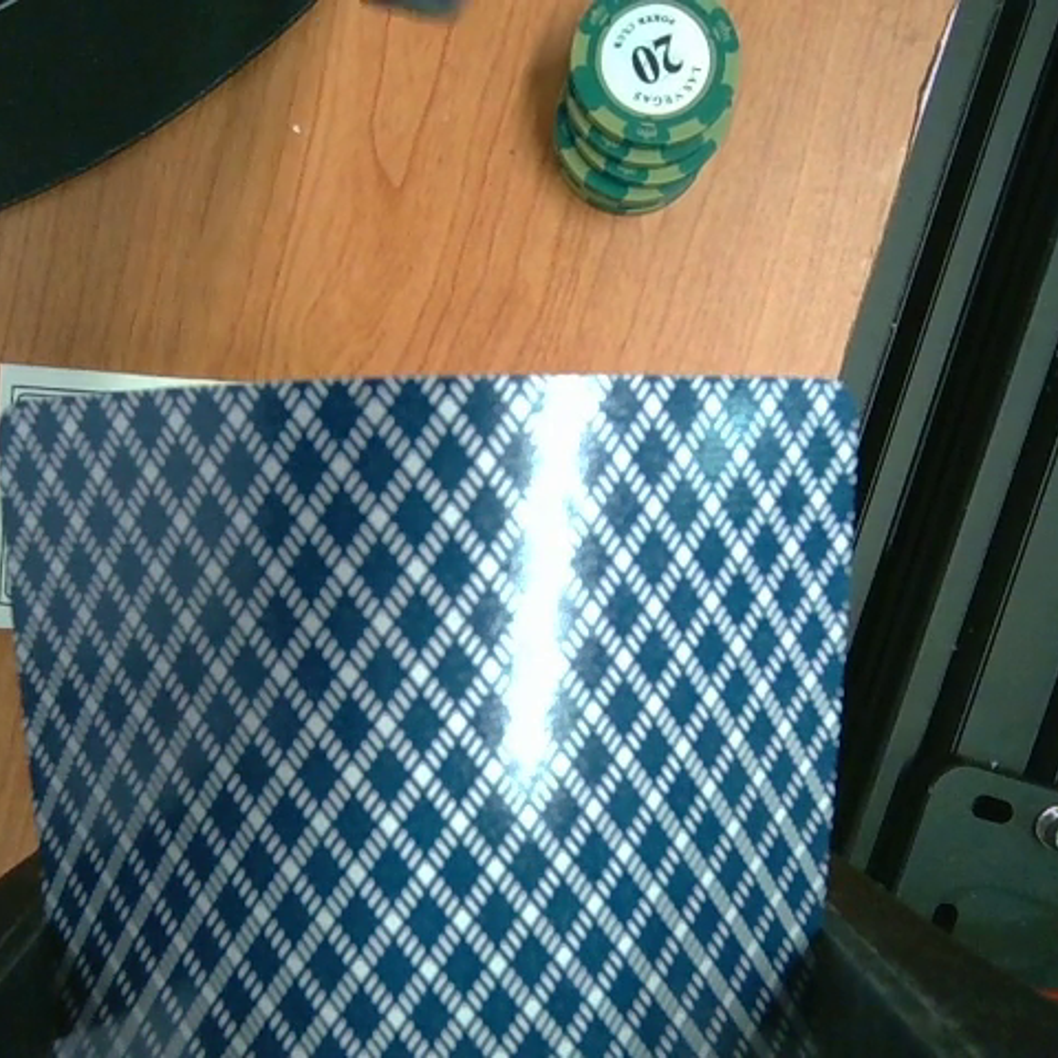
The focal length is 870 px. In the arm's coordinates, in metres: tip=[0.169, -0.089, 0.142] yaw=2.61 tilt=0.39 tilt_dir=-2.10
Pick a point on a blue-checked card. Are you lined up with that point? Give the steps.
Blue-checked card: at (430, 688)
Where the gripper would land: (436, 844)
Gap right in the image ≈ 0.000 m
Gap up in the image ≈ 0.026 m
Image right, in the arm's axes = (cos(yaw), sin(yaw)) = (cos(2.61), sin(2.61)) = (-0.862, 0.507)
Image up, in the arm's axes = (-sin(yaw), cos(yaw)) = (-0.507, -0.862)
Move = gap right × image right + gap up × image up = 0.000 × (-0.862, 0.507) + 0.026 × (-0.507, -0.862) = (-0.013, -0.022) m
Goal = tip + move = (0.169, -0.089) + (-0.013, -0.022) = (0.156, -0.111) m
Length of the move = √((-0.013)² + (-0.022)²) = 0.026 m
Lined up (within 0.02 m)? 0.026 ≥ 0.02, so no
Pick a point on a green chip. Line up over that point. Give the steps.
Green chip: at (655, 65)
Where the gripper would land: (436, 844)
Gap right in the image ≈ 0.051 m
Gap up in the image ≈ 0.140 m
Image right, in the arm's axes = (cos(yaw), sin(yaw)) = (cos(2.61), sin(2.61)) = (-0.862, 0.507)
Image up, in the arm's axes = (-sin(yaw), cos(yaw)) = (-0.507, -0.862)
Move = gap right × image right + gap up × image up = 0.051 × (-0.862, 0.507) + 0.140 × (-0.507, -0.862) = (-0.115, -0.095) m
Goal = tip + move = (0.169, -0.089) + (-0.115, -0.095) = (0.054, -0.184) m
Length of the move = √((-0.115)² + (-0.095)²) = 0.149 m
Lined up before the move (within 0.02 m)? 0.149 ≥ 0.02, so no
